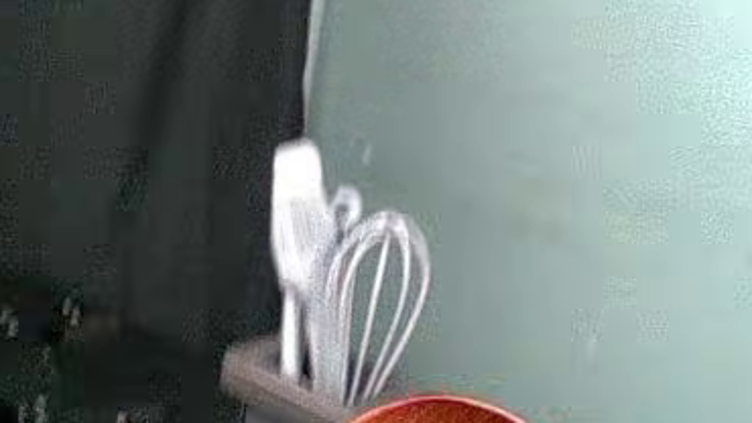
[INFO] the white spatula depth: 37cm
